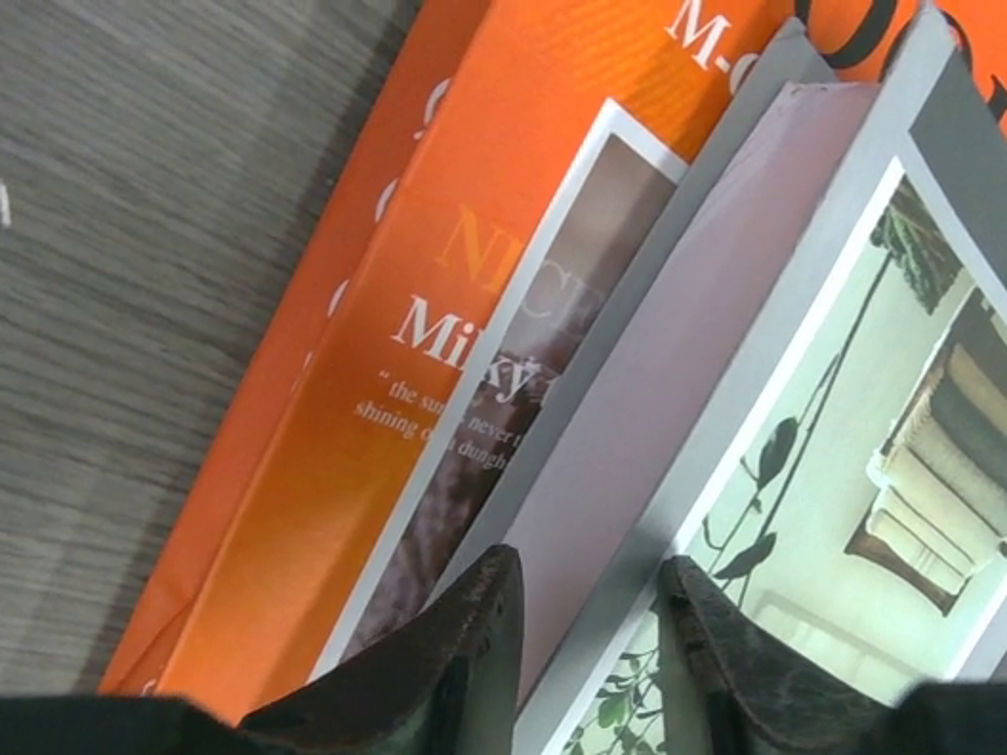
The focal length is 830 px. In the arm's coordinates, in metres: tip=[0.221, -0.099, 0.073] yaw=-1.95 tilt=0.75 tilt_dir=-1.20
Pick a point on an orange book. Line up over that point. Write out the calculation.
Orange book: pixel (550, 103)
Spot straight below the gripper: (584, 561)
Gap right in the image: about 0.011 m, ignoring height (the point only appears left of the landing spot because of the viewpoint)
Gap up in the image: about 0.077 m
Image right, in the arm's axes = (cos(yaw), sin(yaw)) = (cos(-1.95), sin(-1.95)) = (-0.370, -0.929)
Image up, in the arm's axes = (-sin(yaw), cos(yaw)) = (0.929, -0.370)
Move = gap right * image right + gap up * image up = 0.011 * (-0.370, -0.929) + 0.077 * (0.929, -0.370) = (0.067, -0.039) m
Goal = tip + move = (0.221, -0.099) + (0.067, -0.039) = (0.288, -0.138) m
Distance to move = sqrt(0.067^2 + (-0.039)^2) = 0.078 m
Lined up before the move (within 0.02 m)? 0.078 >= 0.02, so no
